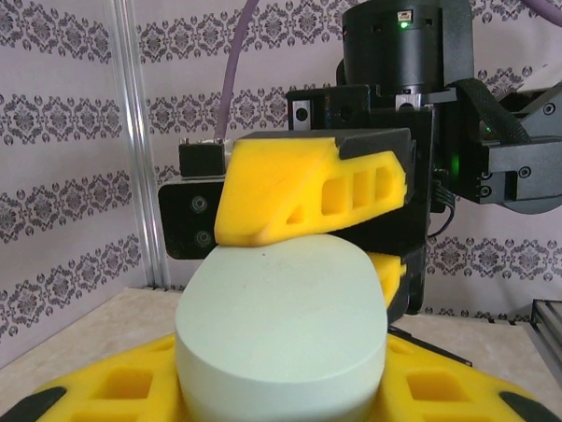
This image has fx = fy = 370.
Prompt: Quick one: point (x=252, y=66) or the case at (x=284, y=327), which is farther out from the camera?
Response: point (x=252, y=66)

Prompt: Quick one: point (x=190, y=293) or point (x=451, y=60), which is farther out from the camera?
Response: point (x=451, y=60)

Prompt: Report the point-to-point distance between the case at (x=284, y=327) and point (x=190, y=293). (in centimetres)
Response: 2.1cm

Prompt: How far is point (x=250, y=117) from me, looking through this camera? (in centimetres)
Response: 67.2cm

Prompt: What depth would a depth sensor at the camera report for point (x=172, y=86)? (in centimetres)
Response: 71.7cm

